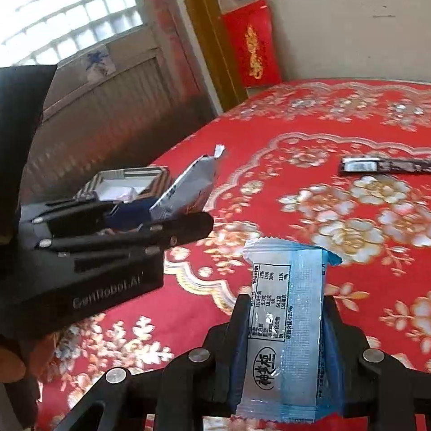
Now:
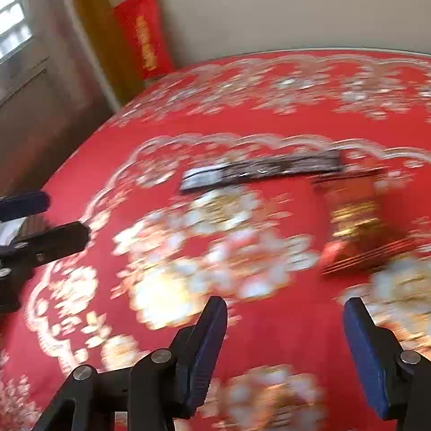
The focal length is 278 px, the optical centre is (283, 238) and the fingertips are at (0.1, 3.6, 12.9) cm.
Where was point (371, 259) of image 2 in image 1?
out of view
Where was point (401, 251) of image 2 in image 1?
out of view
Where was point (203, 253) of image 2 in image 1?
[375, 216]
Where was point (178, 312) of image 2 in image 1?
[362, 254]
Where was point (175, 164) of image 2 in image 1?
[326, 154]
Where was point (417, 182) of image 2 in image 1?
out of view
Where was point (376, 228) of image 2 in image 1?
out of view
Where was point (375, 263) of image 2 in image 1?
out of view
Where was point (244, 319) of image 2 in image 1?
[416, 260]
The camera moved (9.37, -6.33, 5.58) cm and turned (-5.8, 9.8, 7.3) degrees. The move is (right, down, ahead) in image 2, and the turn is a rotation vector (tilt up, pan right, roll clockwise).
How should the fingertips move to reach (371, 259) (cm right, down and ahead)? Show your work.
Match in image 1: out of view, so can't triangulate
Depth by eye ~ 15.3 cm
Right of the camera ~ 5.0 cm
Down from the camera ~ 1.2 cm
From the fingertips = (right, down, depth) - fingertips = (5.0, 1.2, 15.3) - (0.1, 3.6, 12.9) = (4.9, -2.4, 2.4) cm
Would the fingertips close on that exact spot? no
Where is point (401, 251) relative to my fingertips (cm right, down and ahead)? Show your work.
Match in image 1: out of view, so can't triangulate
Depth by eye ~ 16.4 cm
Right of the camera ~ 7.4 cm
Down from the camera ~ 0.9 cm
From the fingertips = (right, down, depth) - fingertips = (7.4, 0.9, 16.4) - (0.1, 3.6, 12.9) = (7.3, -2.7, 3.5) cm
Would the fingertips close on that exact spot? no
